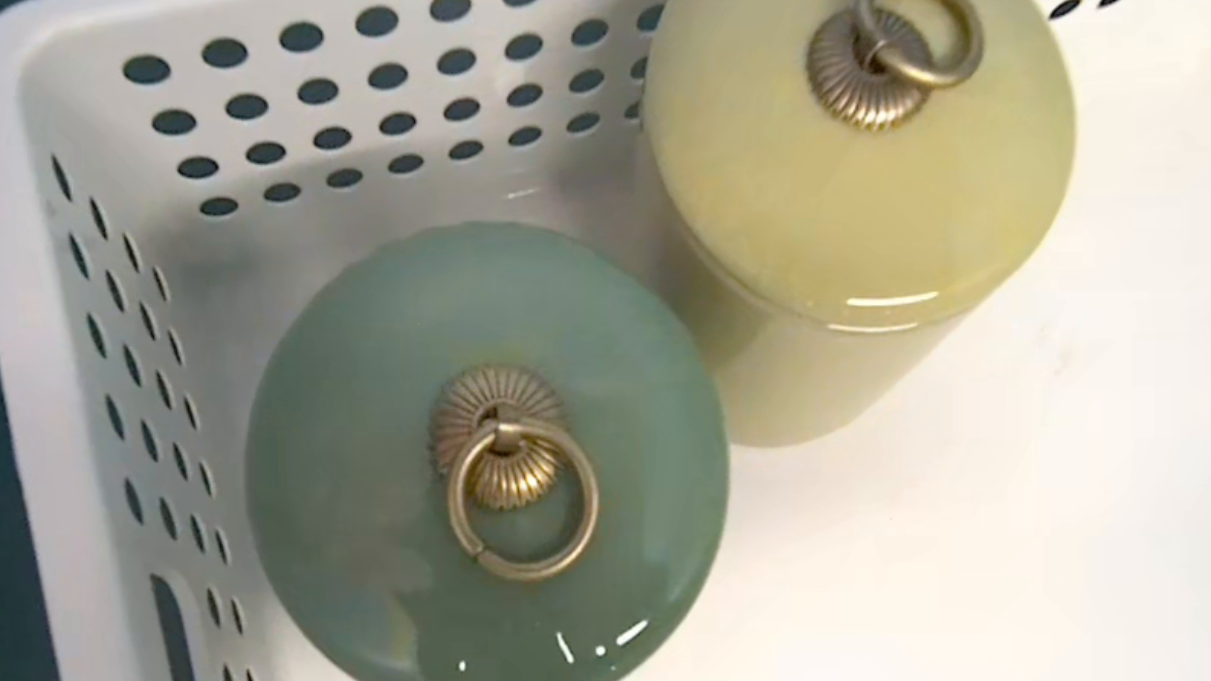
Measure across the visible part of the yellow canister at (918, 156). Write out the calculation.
Physical size ≈ 7.3 cm
Edge pixels: (666, 191), (1072, 135)
Size in the image = √((1072 − 666)² + (191 − 135)²) = 410 px
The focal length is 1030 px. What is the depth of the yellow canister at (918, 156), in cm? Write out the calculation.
Distance = focal length × physical size ÷ size in the image = 1030 × 7.3 ÷ 410 = 18.3 cm
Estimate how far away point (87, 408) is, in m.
0.169
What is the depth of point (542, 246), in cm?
17.1
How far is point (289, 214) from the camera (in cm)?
24.7
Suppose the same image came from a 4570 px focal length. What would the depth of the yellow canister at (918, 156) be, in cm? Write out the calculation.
Distance = focal length × physical size ÷ size in the image = 4570 × 7.3 ÷ 410 = 81.4 cm
